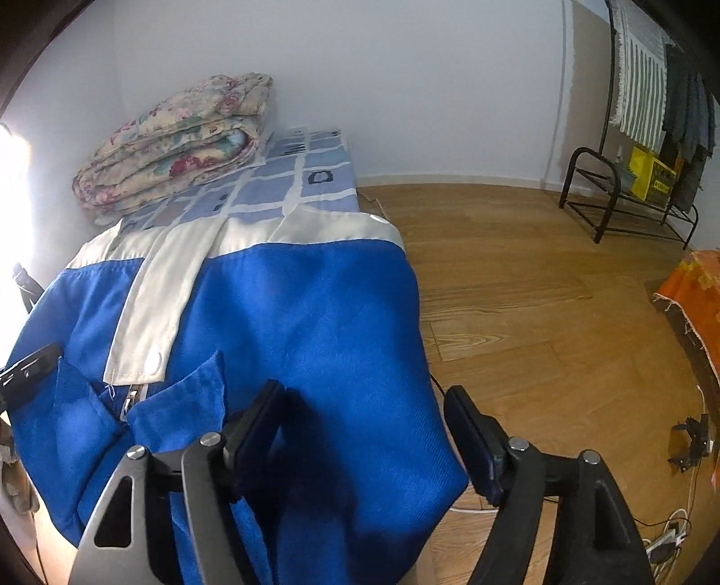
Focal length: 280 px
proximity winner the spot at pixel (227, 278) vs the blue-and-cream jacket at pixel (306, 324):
the blue-and-cream jacket at pixel (306, 324)
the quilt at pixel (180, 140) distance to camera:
560 mm
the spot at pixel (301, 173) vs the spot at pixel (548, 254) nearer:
the spot at pixel (301, 173)
